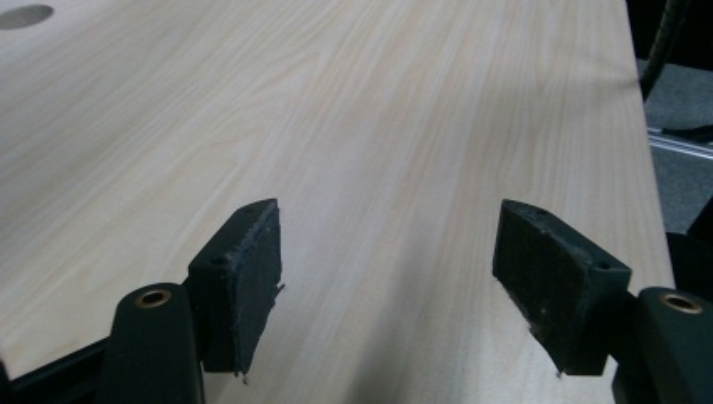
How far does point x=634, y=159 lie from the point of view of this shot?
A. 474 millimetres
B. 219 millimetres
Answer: B
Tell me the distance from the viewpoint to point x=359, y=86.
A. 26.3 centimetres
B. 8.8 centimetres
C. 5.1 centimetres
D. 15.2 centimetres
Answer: A
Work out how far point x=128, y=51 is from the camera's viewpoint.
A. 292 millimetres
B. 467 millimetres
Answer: A
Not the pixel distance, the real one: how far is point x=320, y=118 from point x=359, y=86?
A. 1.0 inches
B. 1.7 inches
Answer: B
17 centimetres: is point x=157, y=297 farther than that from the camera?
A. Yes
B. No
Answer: B
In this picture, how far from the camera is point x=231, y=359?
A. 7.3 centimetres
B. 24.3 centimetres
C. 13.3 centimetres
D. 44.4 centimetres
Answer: A
